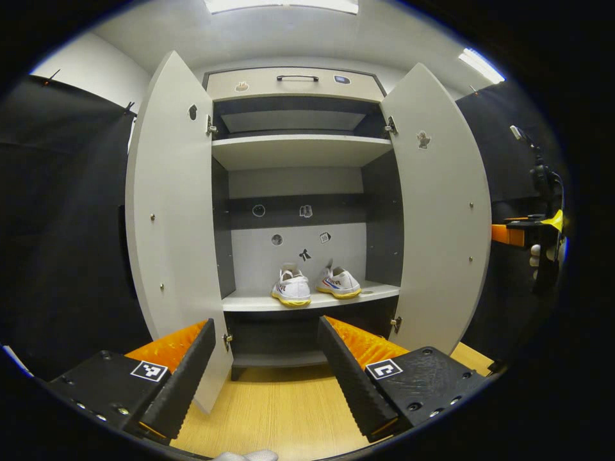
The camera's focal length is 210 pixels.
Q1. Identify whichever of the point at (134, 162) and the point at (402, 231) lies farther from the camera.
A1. The point at (402, 231) is further.

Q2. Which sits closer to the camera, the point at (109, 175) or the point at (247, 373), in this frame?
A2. The point at (247, 373) is the nearer one.

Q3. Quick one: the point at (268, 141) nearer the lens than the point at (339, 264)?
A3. yes

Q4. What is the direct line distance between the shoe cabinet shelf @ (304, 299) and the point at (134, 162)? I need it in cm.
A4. About 40.4 cm, straight-line.

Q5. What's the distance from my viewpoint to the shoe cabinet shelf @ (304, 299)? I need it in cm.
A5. It's about 41.0 cm away.

